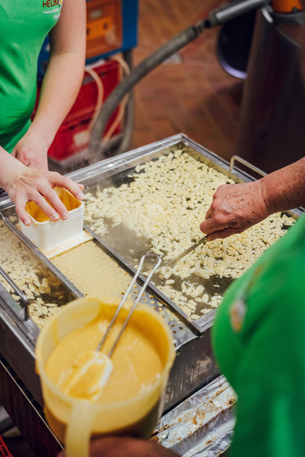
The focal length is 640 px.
Q1. Would you mind estimating how wide the red plastic crate seen at 84,112 is? Tell me briefly.
A1. Something like 40 cm.

Q2. what is distance of the black corrugated hose seen at 136,78 to the camera
Answer in a sentence.
A2. That's 197 cm.

Q3. What is the Euclidean distance between the black corrugated hose seen at 136,78 and the red plastic crate seen at 84,112? Tell me briefly.
A3. Somewhere around 32 cm.

